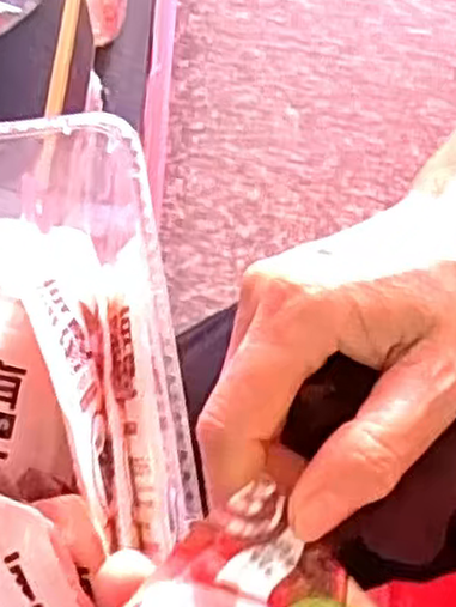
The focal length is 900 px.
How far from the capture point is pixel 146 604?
238 millimetres

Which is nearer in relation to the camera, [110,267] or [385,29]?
[110,267]

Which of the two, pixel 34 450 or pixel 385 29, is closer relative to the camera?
pixel 34 450

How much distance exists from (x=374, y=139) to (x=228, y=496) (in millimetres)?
861

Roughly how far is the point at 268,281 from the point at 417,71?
889 millimetres

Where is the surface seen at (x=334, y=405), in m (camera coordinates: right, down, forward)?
(0.032, 0.029, 0.274)

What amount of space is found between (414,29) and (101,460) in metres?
0.896

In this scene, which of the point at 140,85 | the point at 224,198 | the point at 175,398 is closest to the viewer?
the point at 175,398

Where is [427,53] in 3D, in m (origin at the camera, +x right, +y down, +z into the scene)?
(0.247, -0.309, 1.079)

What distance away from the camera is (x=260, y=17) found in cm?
109.2

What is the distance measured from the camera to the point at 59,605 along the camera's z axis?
11.40 inches

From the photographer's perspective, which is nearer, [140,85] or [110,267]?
[110,267]

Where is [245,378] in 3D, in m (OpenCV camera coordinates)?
(0.005, 0.020, 0.251)

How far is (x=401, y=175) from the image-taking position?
1.053 metres

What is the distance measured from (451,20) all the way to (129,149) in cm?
87.2

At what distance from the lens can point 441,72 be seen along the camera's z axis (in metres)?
1.075

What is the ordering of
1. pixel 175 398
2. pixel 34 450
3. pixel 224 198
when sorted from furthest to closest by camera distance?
pixel 224 198 → pixel 34 450 → pixel 175 398

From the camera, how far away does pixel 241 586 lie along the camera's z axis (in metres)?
0.252

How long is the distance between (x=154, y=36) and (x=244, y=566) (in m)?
0.776

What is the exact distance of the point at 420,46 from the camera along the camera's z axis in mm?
1081

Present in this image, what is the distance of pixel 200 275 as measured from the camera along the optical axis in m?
1.019

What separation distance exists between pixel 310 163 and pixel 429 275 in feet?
2.646

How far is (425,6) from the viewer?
3.597 feet
